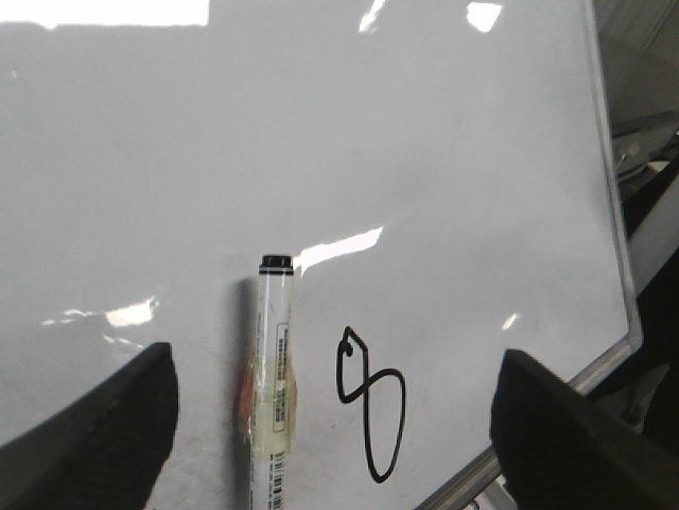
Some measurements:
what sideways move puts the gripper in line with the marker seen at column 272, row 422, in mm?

left by 25

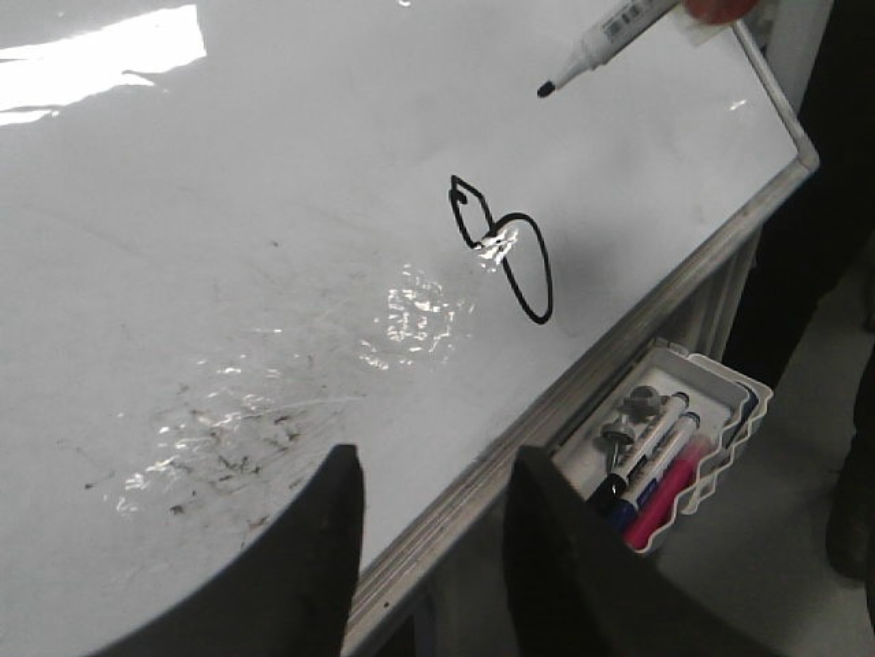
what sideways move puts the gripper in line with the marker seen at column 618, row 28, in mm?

right by 71

